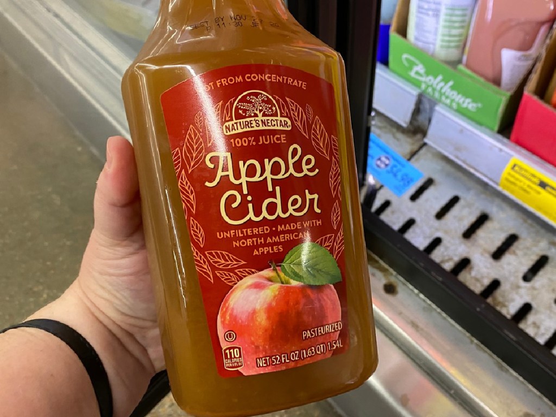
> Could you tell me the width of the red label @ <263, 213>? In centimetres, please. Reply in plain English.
Side to side, the width of the red label @ <263, 213> is about 7.2 cm.
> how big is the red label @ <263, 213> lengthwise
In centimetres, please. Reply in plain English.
Physically, the red label @ <263, 213> is about 14.4 cm in length.
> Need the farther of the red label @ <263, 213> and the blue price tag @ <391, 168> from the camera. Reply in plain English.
Depth comparison of the red label @ <263, 213> and the blue price tag @ <391, 168>: the farther is the blue price tag.
